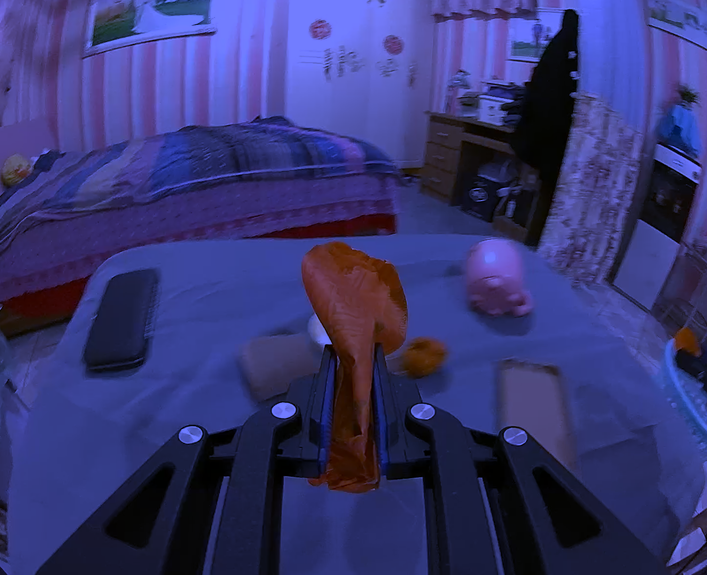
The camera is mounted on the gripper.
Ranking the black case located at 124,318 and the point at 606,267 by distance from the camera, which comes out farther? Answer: the point at 606,267
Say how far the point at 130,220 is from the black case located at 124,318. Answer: 31.5 inches
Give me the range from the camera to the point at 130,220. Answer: 31.9 inches
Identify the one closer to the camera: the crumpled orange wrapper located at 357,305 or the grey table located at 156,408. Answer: the crumpled orange wrapper
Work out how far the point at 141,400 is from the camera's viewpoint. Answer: 7.8 inches
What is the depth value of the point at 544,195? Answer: 61.3 inches
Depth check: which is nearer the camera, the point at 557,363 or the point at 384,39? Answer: the point at 557,363
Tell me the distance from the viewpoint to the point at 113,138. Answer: 73.3 inches
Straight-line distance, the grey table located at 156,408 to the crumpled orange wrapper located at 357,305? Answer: 8.0 inches
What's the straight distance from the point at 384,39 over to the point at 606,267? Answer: 102.8 inches
